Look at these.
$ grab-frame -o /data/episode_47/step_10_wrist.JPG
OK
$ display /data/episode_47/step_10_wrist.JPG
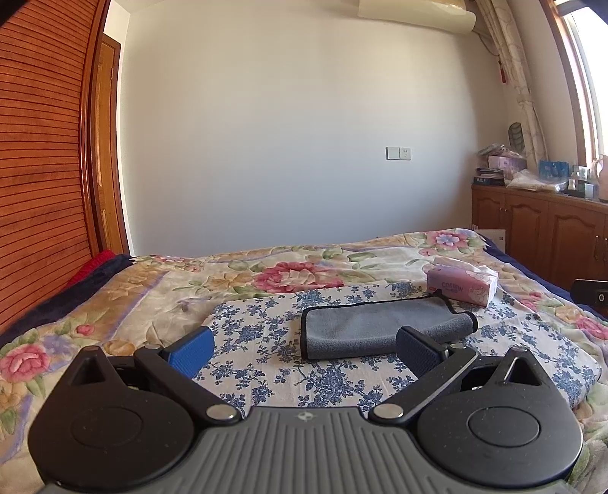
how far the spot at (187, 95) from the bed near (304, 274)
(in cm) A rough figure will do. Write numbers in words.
One hundred fifty-seven centimetres

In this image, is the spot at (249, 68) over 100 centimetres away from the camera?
Yes

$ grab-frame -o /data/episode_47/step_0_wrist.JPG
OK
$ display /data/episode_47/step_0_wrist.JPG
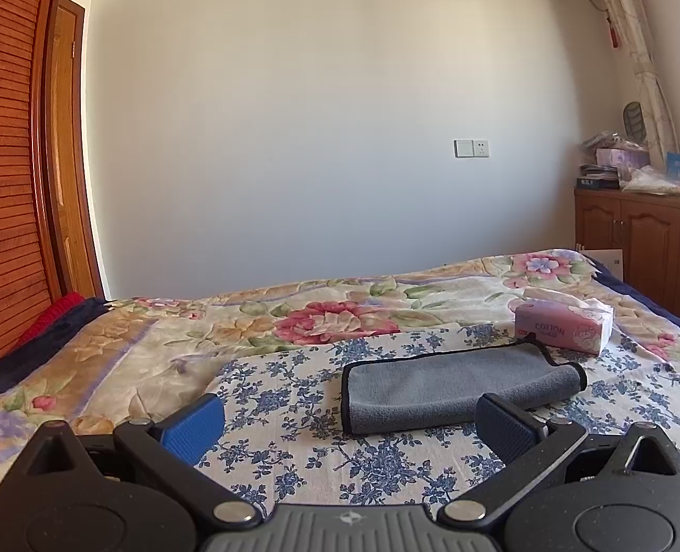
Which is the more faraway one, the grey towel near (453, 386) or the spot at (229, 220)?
The spot at (229, 220)

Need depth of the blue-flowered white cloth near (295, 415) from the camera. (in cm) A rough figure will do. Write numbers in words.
Forty-six centimetres

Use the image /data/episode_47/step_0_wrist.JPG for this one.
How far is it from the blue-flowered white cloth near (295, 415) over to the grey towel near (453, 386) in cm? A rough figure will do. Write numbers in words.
Twenty centimetres

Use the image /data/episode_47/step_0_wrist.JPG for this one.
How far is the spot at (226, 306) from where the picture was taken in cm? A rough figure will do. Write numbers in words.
One hundred two centimetres

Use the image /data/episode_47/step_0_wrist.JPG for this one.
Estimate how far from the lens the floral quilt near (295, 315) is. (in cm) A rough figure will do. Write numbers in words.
Ninety-two centimetres

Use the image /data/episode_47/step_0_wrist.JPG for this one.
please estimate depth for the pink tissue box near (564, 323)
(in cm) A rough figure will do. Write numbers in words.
Fifty-four centimetres

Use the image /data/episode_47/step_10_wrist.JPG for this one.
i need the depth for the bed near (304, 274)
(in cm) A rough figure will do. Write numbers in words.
Eighty-eight centimetres

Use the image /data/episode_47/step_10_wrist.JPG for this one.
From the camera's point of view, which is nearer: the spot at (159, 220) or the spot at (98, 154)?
The spot at (98, 154)

